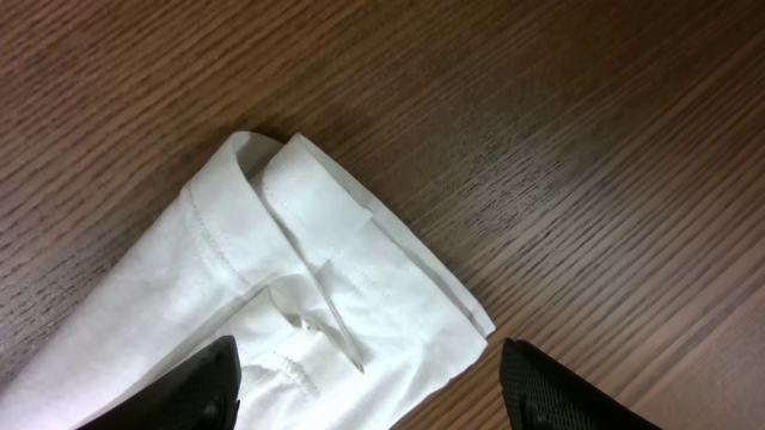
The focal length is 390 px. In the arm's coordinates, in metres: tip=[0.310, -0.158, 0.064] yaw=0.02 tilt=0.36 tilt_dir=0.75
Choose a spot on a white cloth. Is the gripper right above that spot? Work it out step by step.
White cloth: at (277, 262)
Going straight down, the gripper lands at: (333, 265)
Offset right in the picture ≈ -0.022 m
Offset up in the picture ≈ 0.004 m
Picture right, in the arm's axes = (cos(yaw), sin(yaw)) = (cos(0.02), sin(0.02)) = (1.000, 0.020)
Picture up, in the arm's axes = (-sin(yaw), cos(yaw)) = (-0.020, 1.000)
Move = offset right × picture right + offset up × picture up = -0.022 × (1.000, 0.020) + 0.004 × (-0.020, 1.000) = (-0.022, 0.004) m
Target = tip + move = (0.310, -0.158) + (-0.022, 0.004) = (0.288, -0.154) m
Distance to move = √((-0.022)² + 0.004²) = 0.022 m
Lined up (within 0.02 m)? 0.022 ≥ 0.02, so no
